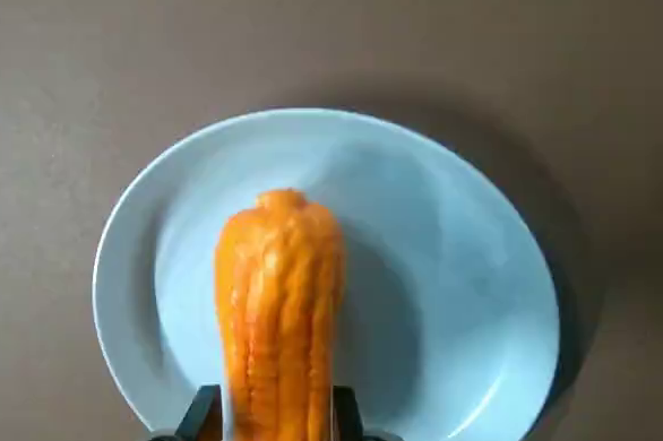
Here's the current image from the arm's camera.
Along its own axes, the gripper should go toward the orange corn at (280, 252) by 0.00 meters to the right and 0.06 meters up.
